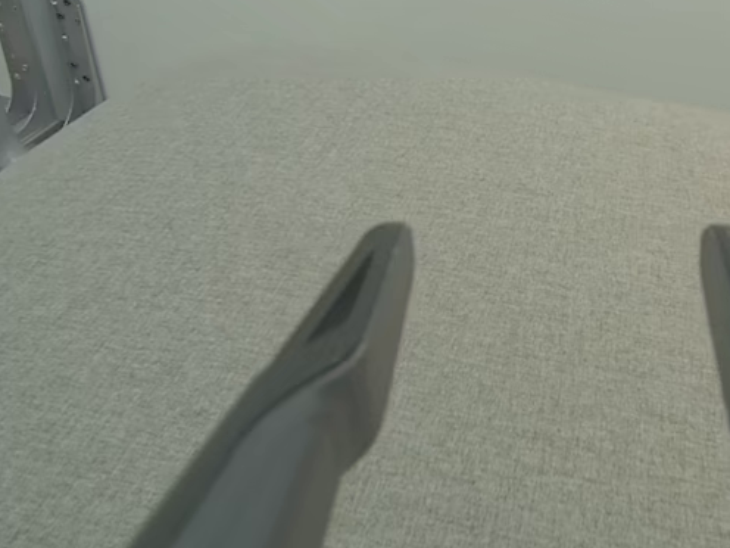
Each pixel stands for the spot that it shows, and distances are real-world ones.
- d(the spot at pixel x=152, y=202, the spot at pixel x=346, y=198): 0.08 m
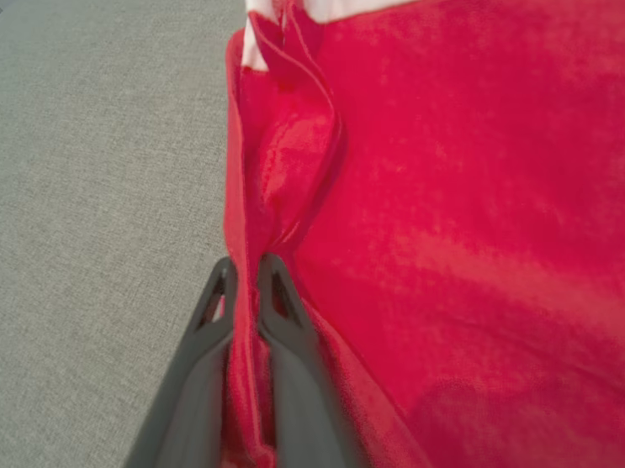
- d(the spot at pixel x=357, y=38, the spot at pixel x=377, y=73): 0.02 m
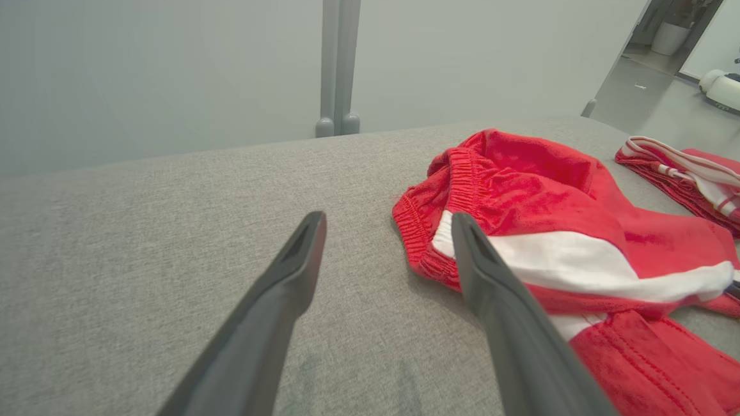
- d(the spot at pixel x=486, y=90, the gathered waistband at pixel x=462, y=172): 0.73 m
